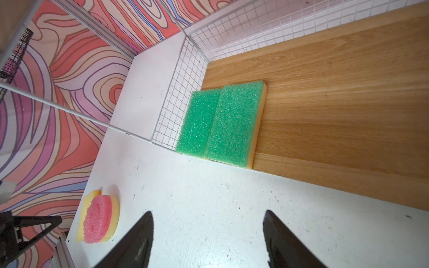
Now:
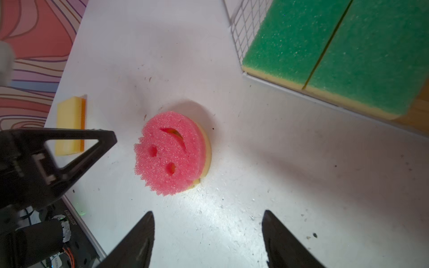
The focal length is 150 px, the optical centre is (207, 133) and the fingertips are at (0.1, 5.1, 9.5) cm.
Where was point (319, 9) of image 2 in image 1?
[203, 116]
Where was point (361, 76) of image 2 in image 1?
[224, 148]
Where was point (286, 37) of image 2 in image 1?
[192, 132]
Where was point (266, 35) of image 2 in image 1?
[184, 133]
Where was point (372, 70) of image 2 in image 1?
[228, 144]
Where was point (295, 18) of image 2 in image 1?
[194, 122]
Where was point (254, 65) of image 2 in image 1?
[181, 151]
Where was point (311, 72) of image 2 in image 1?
[204, 150]
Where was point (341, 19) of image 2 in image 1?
[213, 119]
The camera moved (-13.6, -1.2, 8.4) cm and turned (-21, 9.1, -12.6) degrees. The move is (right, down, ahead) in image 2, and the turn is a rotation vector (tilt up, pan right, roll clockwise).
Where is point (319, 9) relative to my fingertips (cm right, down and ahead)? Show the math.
Same point in image 1: (203, 116)
Lens distortion: small
Without the rotation = (203, 116) rotated by (21, -9.1, 12.6) degrees = (188, 51)
Disparity in x = 188 - 319 = -131 px
Pixels from centre = 188 - 207 = -19 px
Depth = (focal length × move right - pixels from centre × move ahead) / disparity = (150 × (-13.6) - (-19) × 8.4) / (-131) = (-2040 - (-159.6)) / (-131) = -1880.4 / (-131) = 14.4 cm
Right of the camera ≈ 10.8 cm
Down from the camera ≈ -11.1 cm
Offset = (right, down, depth) - fingertips = (10.8, -11.1, 14.4) - (0.1, 5.1, 9.5) = (10.7, -16.2, 4.9) cm
If I closed now, would that point be between the fingertips? no
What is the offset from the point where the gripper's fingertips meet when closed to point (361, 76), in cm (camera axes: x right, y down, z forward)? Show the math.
Same point in image 1: (224, 148)
Lens distortion: small
Without the rotation = (224, 148) rotated by (21, -9.1, 12.6) degrees = (203, 93)
Disparity in x = 203 - 361 = -158 px
Pixels from centre = 203 - 207 = -4 px
Depth = (focal length × move right - pixels from centre × move ahead) / disparity = (150 × (-13.6) - (-4) × 8.4) / (-158) = (-2040 - (-33.6)) / (-158) = -2006.4 / (-158) = 12.7 cm
Right of the camera ≈ 13.1 cm
Down from the camera ≈ -4.5 cm
Offset = (right, down, depth) - fingertips = (13.1, -4.5, 12.7) - (0.1, 5.1, 9.5) = (13.0, -9.6, 3.2) cm
If I closed now, would that point be between the fingertips? no
